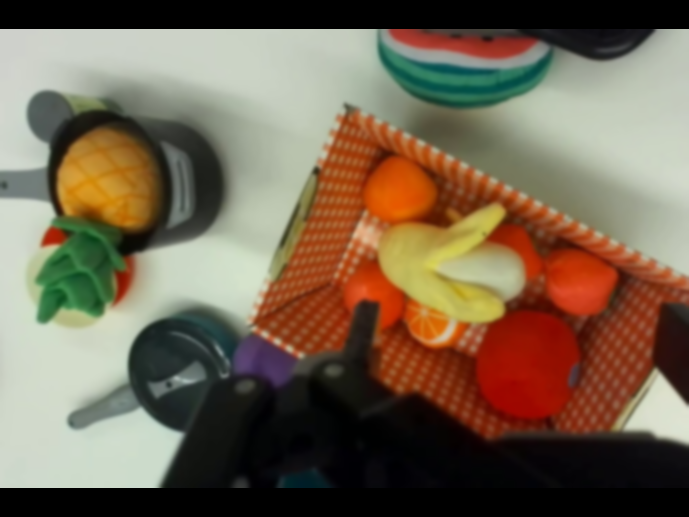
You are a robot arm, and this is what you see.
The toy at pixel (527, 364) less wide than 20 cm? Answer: Yes.
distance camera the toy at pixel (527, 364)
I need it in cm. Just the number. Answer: 40
